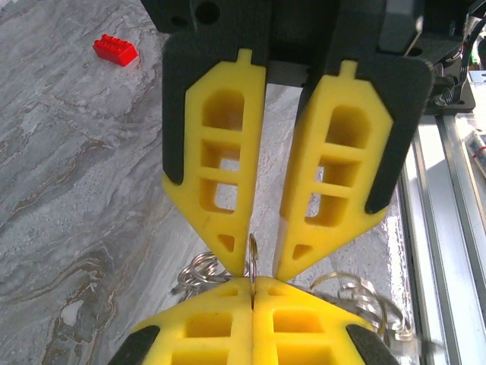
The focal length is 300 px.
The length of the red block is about 2.7 in.
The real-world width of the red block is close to 1.4 in.
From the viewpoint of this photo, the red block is 17.3 in away.
